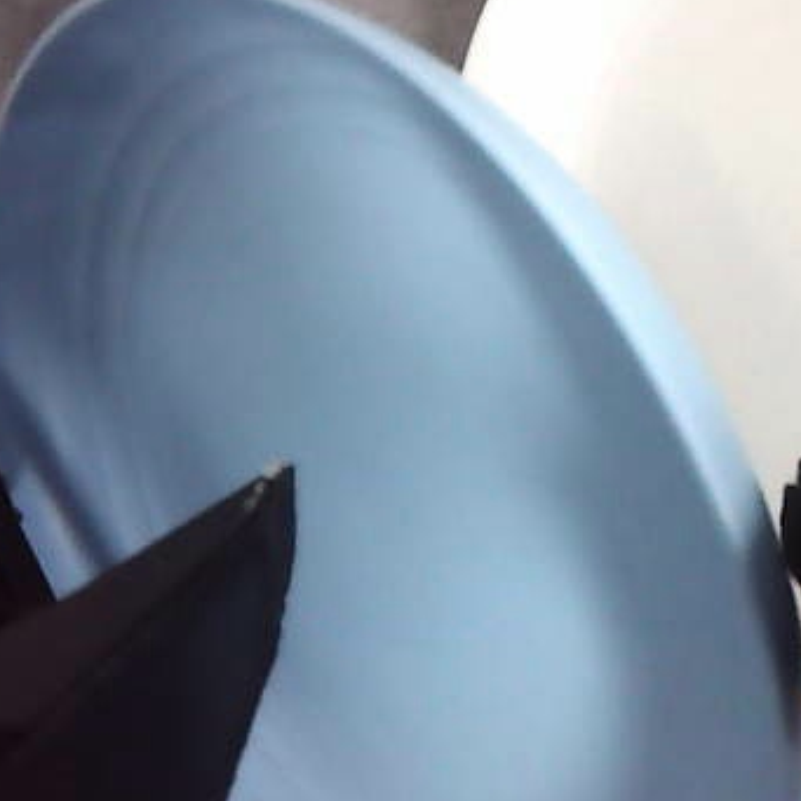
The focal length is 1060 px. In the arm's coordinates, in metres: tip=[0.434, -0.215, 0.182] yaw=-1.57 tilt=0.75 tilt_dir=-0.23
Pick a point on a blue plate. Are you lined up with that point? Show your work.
Blue plate: pixel (273, 245)
Going straight down, the gripper lands at: (479, 551)
Error right in the image ≈ -0.039 m
Error up in the image ≈ 0.052 m
Image right, in the arm's axes = (cos(yaw), sin(yaw)) = (cos(-1.57), sin(-1.57)) = (0.001, -1.000)
Image up, in the arm's axes = (-sin(yaw), cos(yaw)) = (1.000, 0.001)
Move = error right × image right + error up × image up = -0.039 × (0.001, -1.000) + 0.052 × (1.000, 0.001) = (0.052, 0.039) m
Target = tip + move = (0.434, -0.215) + (0.052, 0.039) = (0.486, -0.176) m
Length of the move = √(0.052² + 0.039²) = 0.065 m
Lined up (within 0.02 m)? 0.065 ≥ 0.02, so no
